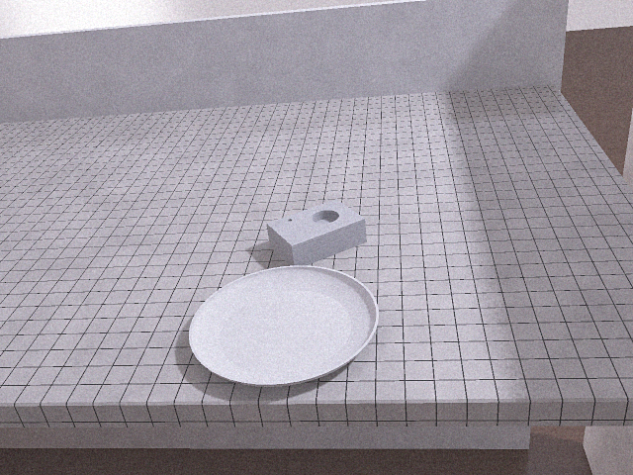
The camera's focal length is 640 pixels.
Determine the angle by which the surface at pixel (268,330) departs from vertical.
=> around 90 degrees
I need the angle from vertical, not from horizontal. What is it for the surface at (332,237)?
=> around 1 degree
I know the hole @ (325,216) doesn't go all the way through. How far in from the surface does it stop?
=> around 1.1 centimeters
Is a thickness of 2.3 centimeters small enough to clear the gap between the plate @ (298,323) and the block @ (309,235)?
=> no
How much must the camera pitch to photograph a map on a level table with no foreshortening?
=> around 60 degrees
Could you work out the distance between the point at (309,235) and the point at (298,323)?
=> around 12.0 centimeters
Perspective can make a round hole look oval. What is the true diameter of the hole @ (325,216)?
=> around 3.1 centimeters
